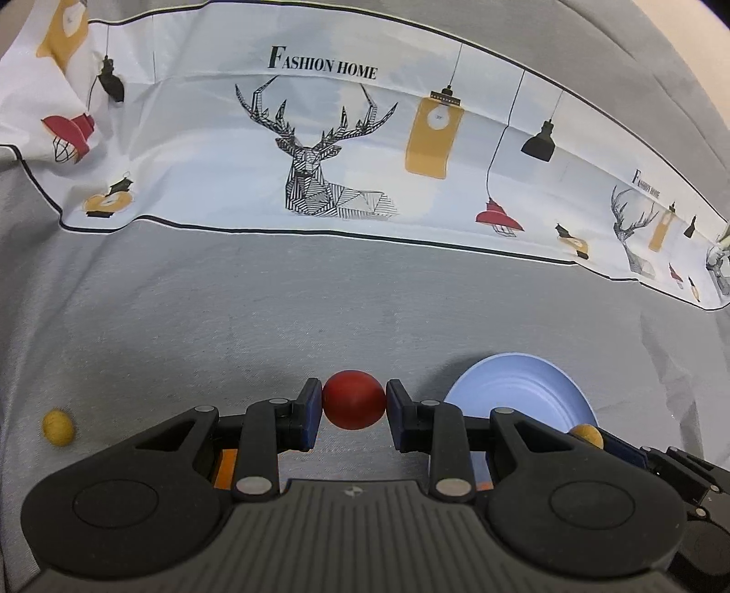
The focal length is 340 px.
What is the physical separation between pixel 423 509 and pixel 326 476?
182 millimetres

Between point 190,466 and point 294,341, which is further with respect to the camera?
point 294,341

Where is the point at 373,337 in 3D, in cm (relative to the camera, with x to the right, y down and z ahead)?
(1.5, 2.6, 28.4)

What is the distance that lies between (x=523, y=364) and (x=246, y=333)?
0.795 ft

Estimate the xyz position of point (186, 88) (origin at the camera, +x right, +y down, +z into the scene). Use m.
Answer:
(-0.192, -0.248, 0.291)

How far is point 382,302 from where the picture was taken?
30.4 centimetres

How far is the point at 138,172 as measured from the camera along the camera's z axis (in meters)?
0.32

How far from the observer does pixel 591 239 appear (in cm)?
45.9

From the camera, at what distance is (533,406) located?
277mm

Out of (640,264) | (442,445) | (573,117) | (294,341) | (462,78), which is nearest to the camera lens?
(442,445)

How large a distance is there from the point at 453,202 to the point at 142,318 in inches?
14.70

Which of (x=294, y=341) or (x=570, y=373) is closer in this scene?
(x=294, y=341)

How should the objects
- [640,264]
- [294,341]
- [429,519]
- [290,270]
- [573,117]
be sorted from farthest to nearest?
[640,264] > [573,117] > [290,270] > [294,341] > [429,519]

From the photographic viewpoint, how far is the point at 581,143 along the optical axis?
39.9 cm

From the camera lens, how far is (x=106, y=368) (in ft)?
0.66

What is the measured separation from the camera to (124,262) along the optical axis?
0.24m

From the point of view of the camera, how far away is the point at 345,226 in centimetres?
33.9

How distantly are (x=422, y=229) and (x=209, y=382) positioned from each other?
27.0 centimetres

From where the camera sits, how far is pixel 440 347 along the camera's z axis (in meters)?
0.29

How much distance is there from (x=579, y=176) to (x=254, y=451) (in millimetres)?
594

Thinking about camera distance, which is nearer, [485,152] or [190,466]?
[190,466]

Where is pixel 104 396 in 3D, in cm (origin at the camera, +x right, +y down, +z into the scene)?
(-18.5, 6.6, 19.2)

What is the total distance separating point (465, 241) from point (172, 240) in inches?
12.32
